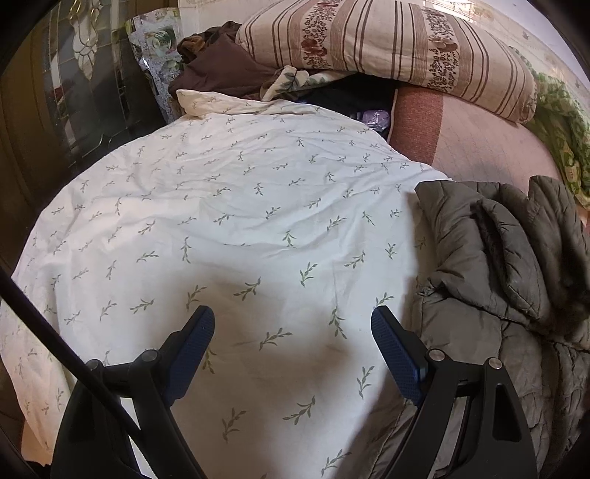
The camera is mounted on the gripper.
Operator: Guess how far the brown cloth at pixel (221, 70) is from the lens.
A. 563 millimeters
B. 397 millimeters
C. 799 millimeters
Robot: B
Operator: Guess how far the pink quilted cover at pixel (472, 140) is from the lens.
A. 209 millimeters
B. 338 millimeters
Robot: B
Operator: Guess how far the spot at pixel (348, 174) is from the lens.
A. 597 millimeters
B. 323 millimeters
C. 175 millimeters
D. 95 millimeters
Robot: B
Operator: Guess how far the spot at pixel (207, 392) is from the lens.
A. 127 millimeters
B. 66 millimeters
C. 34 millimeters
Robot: A
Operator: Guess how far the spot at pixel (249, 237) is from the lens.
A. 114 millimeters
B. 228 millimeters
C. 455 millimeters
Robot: B
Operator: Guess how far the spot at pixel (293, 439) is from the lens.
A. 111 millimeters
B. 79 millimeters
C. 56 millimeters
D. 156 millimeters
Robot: A
